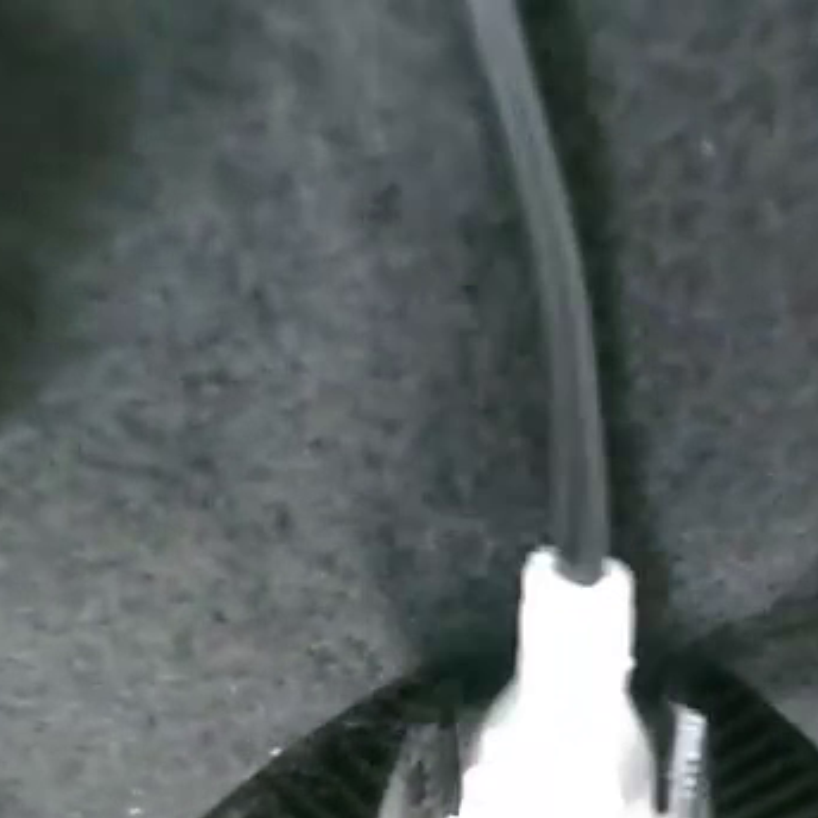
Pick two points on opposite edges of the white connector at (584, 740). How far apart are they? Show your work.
True size ≈ 1.8 cm
Endpoints: (491, 713), (655, 761)
Size in the image = √((655 - 491)² + (761 - 713)²) = 171 px
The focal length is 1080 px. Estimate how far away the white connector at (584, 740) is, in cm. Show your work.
Distance = focal length · true size / size in the image = 1080 · 1.8 / 171 = 11.4 cm
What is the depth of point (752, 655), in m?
0.113
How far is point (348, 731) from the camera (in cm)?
11.0
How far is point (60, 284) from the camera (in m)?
0.077
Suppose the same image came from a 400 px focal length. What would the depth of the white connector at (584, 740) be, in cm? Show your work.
Distance = focal length · true size / size in the image = 400 · 1.8 / 171 = 4.2 cm
